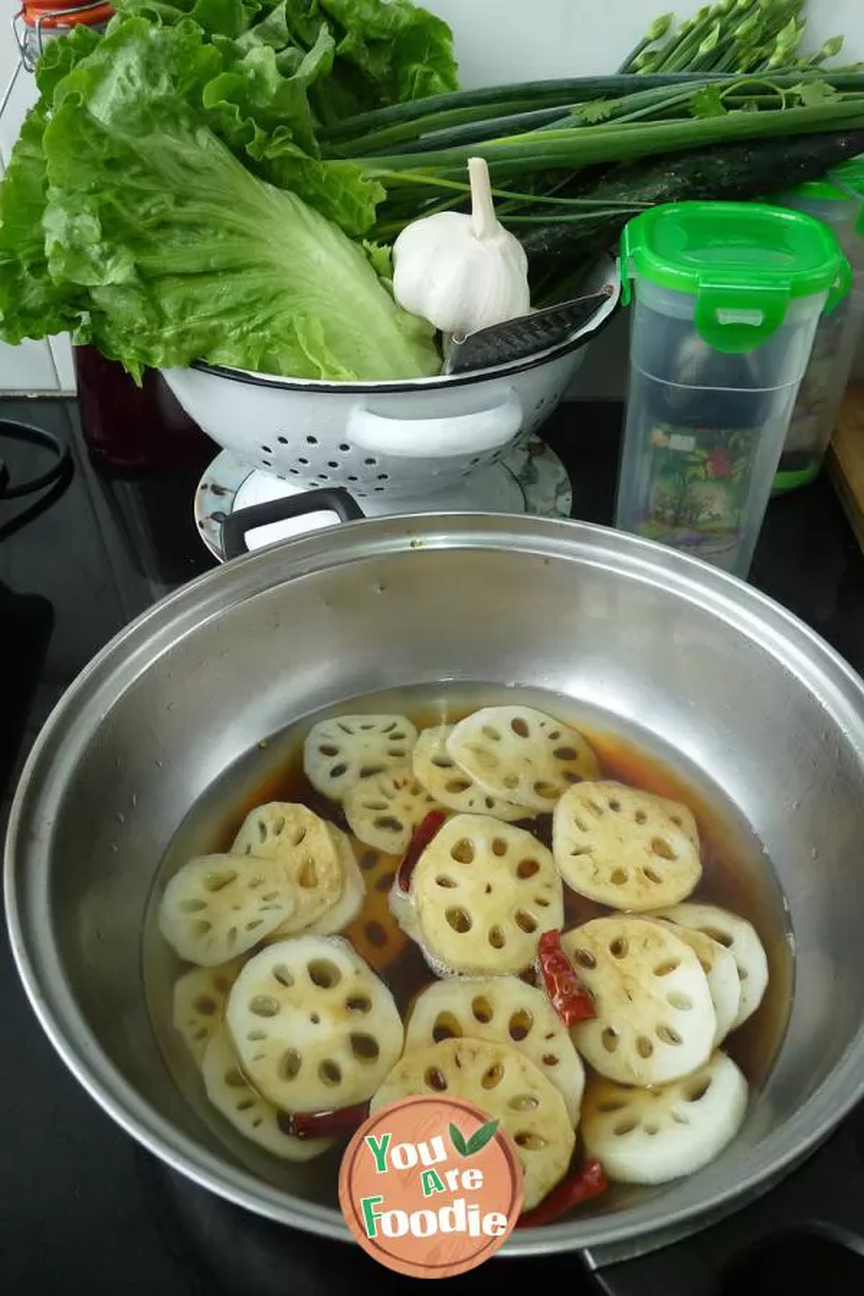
What's the plastic food container at pixel column 717, row 365's width? -> 8.2 centimeters.
Depth comparison between the sliced lotus root at pixel column 497, row 1099 and the white enamel colander: which is farther? -> The white enamel colander.
The green plastic lid at pixel column 733, row 264, length end to end? -> 10.6 centimeters.
Tell me how long the sliced lotus root at pixel column 497, row 1099 is, end to end. -> 7.2 centimeters.
How much distance separates the camera from the plastic food container at pixel column 717, row 365? -> 69.2 centimeters.
